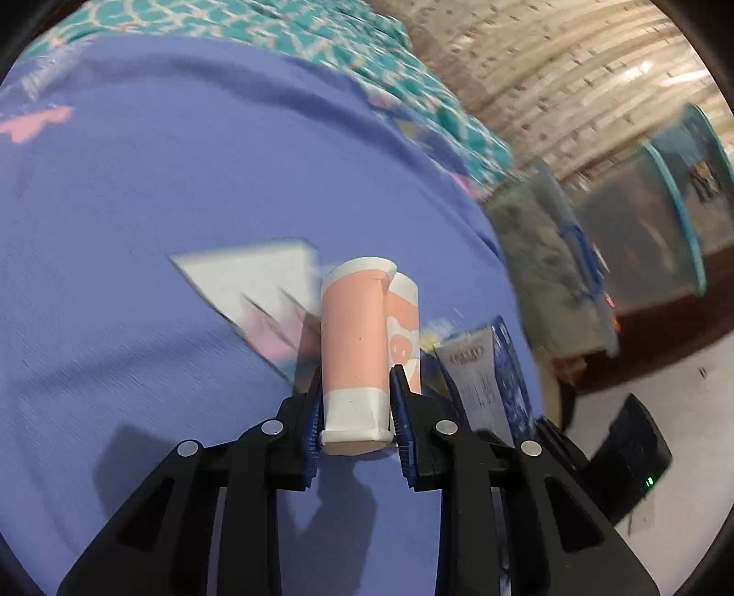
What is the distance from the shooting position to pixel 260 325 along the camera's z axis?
0.466 ft

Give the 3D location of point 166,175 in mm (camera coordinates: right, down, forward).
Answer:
(-119, -81, 129)

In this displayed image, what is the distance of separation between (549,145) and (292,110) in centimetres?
117.4

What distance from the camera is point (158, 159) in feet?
0.416

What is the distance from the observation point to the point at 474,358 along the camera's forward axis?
0.530ft

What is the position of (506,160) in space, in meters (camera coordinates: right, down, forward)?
(0.439, -0.439, 0.674)

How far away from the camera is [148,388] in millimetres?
94

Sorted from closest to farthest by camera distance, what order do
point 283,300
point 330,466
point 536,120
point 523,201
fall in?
1. point 330,466
2. point 283,300
3. point 523,201
4. point 536,120

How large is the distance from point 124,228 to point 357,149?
0.252 m

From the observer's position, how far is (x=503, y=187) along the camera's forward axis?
0.583 metres

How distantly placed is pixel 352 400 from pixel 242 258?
10.6 cm

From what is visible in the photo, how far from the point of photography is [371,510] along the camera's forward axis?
0.452 feet

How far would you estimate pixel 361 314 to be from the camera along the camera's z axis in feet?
0.334

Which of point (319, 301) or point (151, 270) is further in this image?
point (319, 301)

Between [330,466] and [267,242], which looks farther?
[267,242]

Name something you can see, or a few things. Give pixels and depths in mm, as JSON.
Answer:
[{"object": "carton", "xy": [486, 375], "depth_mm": 156}, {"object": "purple sheet", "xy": [161, 193], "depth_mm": 124}]

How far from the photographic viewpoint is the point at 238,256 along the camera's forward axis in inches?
5.80

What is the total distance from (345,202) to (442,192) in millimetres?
224
